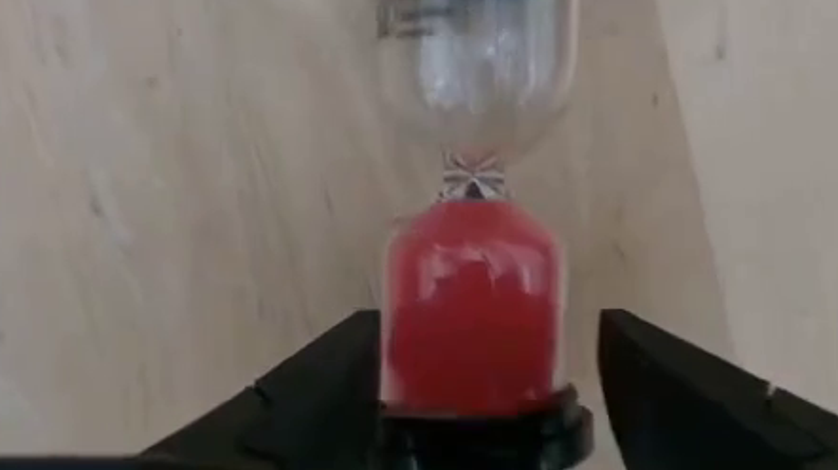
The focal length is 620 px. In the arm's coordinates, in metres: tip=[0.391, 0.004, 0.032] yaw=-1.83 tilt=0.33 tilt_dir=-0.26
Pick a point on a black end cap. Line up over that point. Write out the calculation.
Black end cap: pixel (474, 451)
Going straight down, the gripper lands at: (488, 332)
Error right in the picture ≈ -0.004 m
Error up in the picture ≈ -0.013 m
Picture right, in the arm's axes = (cos(yaw), sin(yaw)) = (cos(-1.83), sin(-1.83)) = (-0.256, -0.967)
Picture up, in the arm's axes = (-sin(yaw), cos(yaw)) = (0.967, -0.256)
Move = error right × picture right + error up × picture up = -0.004 × (-0.256, -0.967) + (-0.013) × (0.967, -0.256) = (-0.012, 0.007) m
Goal = tip + move = (0.391, 0.004) + (-0.012, 0.007) = (0.379, 0.011) m
Distance to move = √((-0.012)² + 0.007²) = 0.014 m
Lined up to begin with (within 0.02 m)? 0.014 < 0.02, so yes
